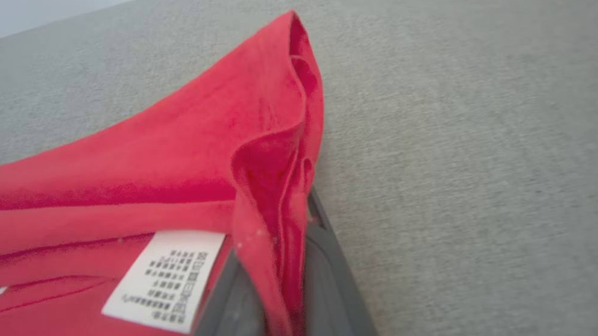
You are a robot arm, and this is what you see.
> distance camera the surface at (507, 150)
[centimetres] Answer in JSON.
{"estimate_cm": 13.5}
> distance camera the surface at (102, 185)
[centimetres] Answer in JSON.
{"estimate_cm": 13.6}
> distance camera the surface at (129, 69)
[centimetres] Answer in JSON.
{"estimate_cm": 20.8}
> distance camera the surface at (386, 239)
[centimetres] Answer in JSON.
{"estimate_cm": 11.9}
